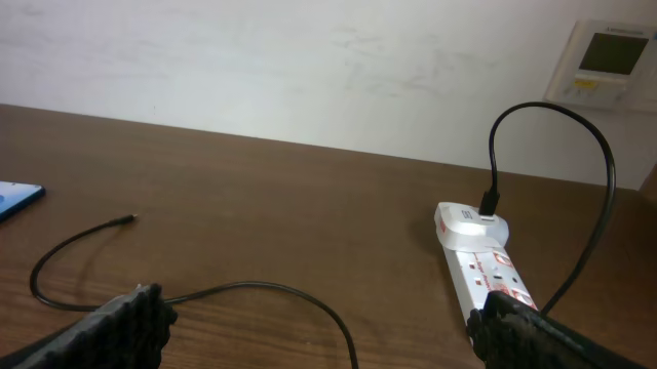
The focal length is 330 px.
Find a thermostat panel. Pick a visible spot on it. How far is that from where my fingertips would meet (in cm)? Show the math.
Where the fingertips would meet: at (324, 305), depth ≈ 9.5 cm
Thermostat panel: at (606, 62), depth ≈ 52.1 cm
Forward = object depth - fingertip depth = 52.1 - 9.5 = 42.6 cm
Right of the fingertips ≈ 44.4 cm
Down from the fingertips ≈ -22.7 cm
Straight-line distance = √(forward² + right² + down²) = √(42.6² + 44.4² + (-22.7)²) = 65.6 cm
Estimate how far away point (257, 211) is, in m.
0.425
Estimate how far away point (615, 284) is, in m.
0.383
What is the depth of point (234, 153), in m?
0.566
